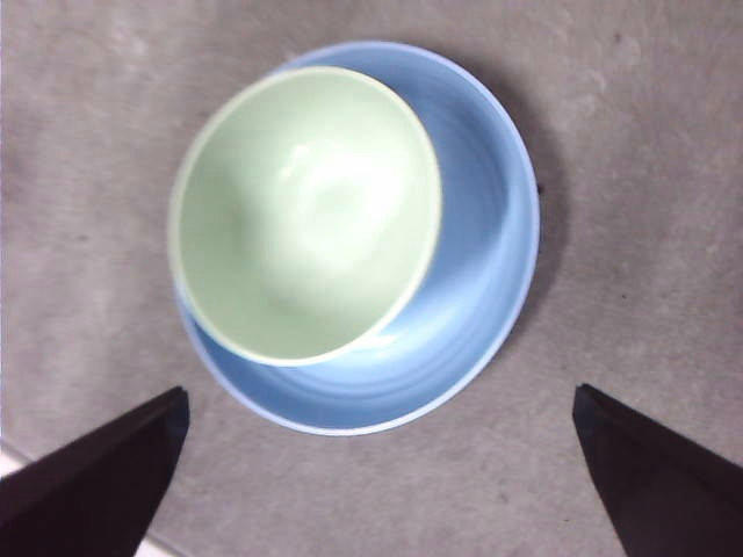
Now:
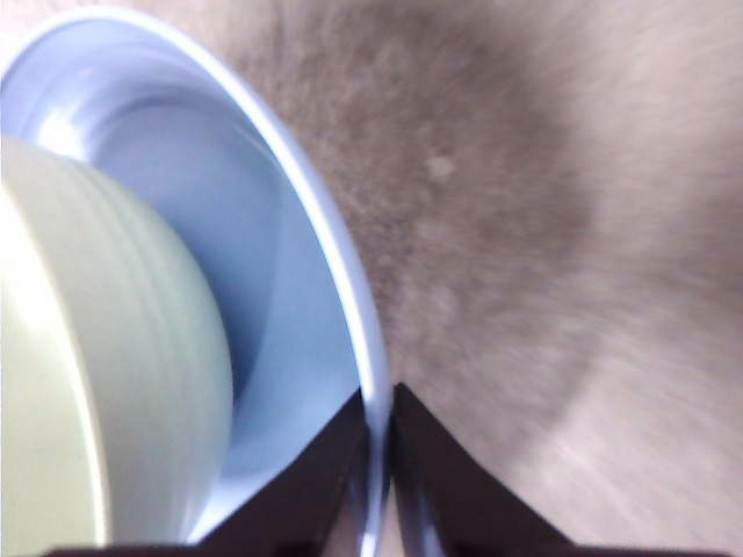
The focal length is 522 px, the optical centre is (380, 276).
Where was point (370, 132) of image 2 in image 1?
[254, 48]
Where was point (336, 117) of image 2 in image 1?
[234, 44]
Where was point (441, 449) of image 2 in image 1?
on the gripper
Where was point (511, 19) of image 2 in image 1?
out of view
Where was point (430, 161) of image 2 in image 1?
[287, 57]
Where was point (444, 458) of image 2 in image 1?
on the gripper
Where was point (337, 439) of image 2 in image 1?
on the gripper
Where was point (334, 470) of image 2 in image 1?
on the gripper
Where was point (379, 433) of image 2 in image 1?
moved
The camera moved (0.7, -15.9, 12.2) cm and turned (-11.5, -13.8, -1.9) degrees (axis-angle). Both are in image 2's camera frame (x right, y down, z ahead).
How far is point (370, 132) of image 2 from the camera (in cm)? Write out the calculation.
Match in image 1: (254, 48)
Lens distortion: small
Corrected for the turn = (254, 48) rotated by (11.5, 13.8, 1.9) degrees = (385, -84)
Shift in y = -84 - 132 = -216 px
Pixels from centre = -84 - 276 = -360 px
Depth = (focal length * move down - pixels from centre * move ahead) / shift = (522 * (-15.9) - (-360) * 12.2) / (-216) = (-8299.8 - (-4392)) / (-216) = -3907.8 / (-216) = 18.1 cm
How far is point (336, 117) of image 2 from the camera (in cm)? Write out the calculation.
Match in image 1: (234, 44)
Lens distortion: small
Corrected for the turn = (234, 44) rotated by (11.5, 13.8, 1.9) degrees = (365, -87)
Shift in y = -87 - 117 = -204 px
Pixels from centre = -87 - 276 = -363 px
Depth = (focal length * move down - pixels from centre * move ahead) / shift = (522 * (-15.9) - (-363) * 12.2) / (-204) = (-8299.8 - (-4428.6)) / (-204) = -3871.2 / (-204) = 19.0 cm
